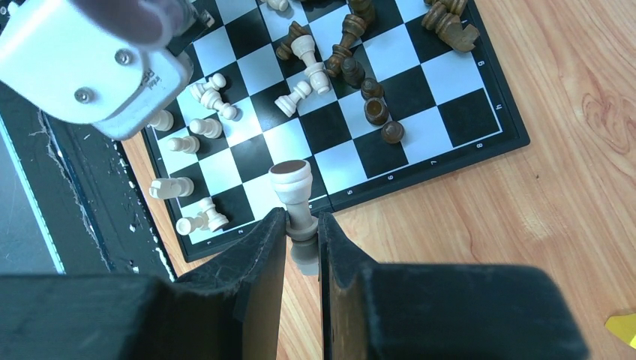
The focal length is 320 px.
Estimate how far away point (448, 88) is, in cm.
22.2
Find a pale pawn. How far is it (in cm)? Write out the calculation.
Pixel: (286, 101)
Edges: (282, 110), (307, 84)
Size in pixels = √((307 - 282)² + (110 - 84)²) = 36 px
Real size ≈ 2.7 cm
Depth = focal length × real size / size in pixels = 320 × 2.7 / 36 = 24.0 cm
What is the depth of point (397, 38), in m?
0.229
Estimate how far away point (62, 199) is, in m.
0.330
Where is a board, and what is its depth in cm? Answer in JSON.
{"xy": [449, 100], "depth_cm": 22.2}
